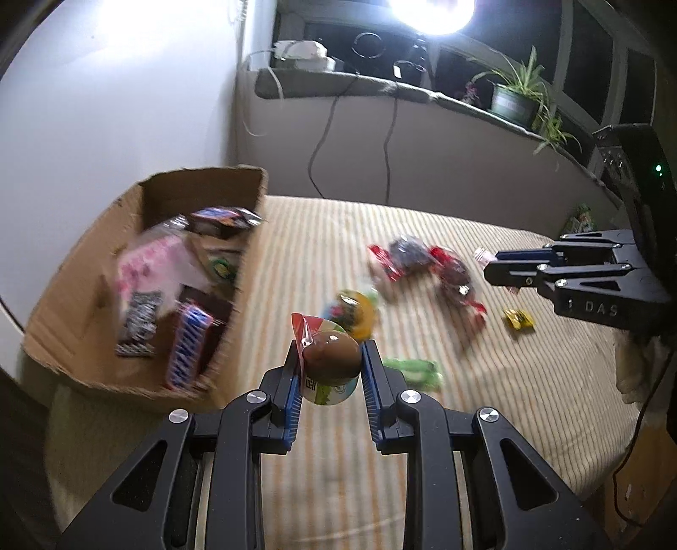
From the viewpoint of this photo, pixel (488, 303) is 24.5 centimeters away.
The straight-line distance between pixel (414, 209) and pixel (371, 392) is 68.7 centimeters.
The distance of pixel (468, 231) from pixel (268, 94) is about 51.1 centimeters.
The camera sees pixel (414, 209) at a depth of 69.1 centimeters.
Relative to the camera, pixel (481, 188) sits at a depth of 62.7 centimeters.
